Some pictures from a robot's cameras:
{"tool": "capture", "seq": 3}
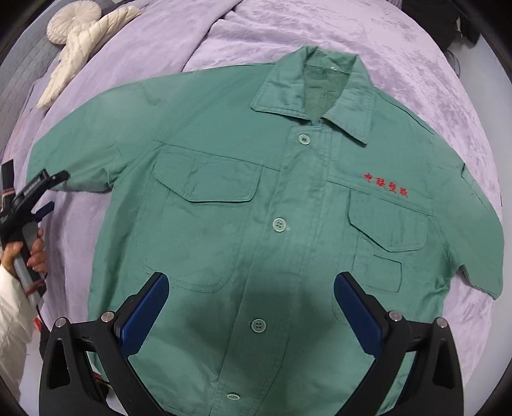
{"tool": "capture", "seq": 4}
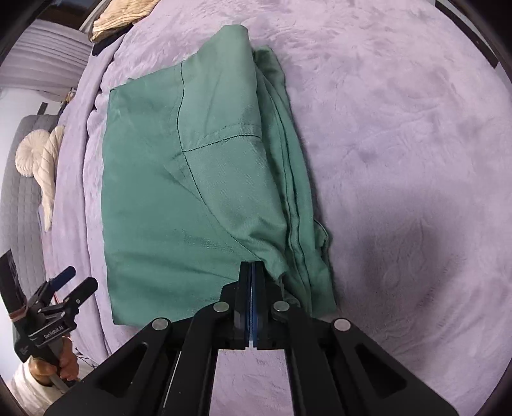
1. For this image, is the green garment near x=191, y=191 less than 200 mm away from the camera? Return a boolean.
True
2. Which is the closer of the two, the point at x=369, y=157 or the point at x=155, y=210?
The point at x=369, y=157.
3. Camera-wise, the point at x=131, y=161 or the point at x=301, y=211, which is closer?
The point at x=301, y=211.
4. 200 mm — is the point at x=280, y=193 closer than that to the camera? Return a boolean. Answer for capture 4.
True
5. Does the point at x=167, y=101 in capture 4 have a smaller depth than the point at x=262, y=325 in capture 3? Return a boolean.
True
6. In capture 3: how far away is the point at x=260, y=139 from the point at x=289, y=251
~150 mm.
